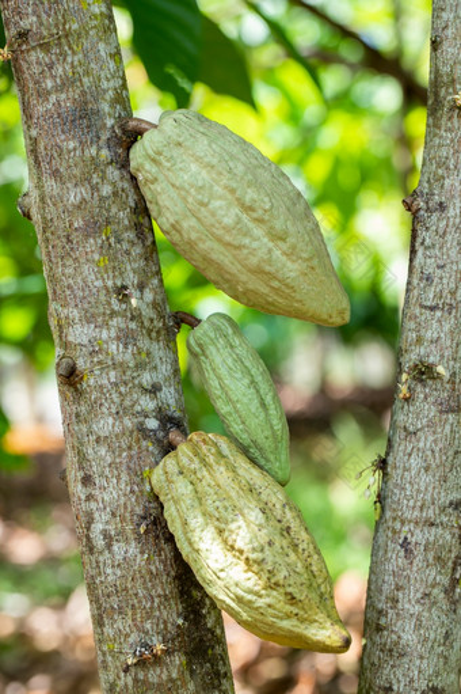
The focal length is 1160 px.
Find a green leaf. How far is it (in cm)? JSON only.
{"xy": [223, 64], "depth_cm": 90.6}
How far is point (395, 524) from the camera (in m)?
0.667
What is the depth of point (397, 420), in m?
0.671
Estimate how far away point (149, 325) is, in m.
0.644
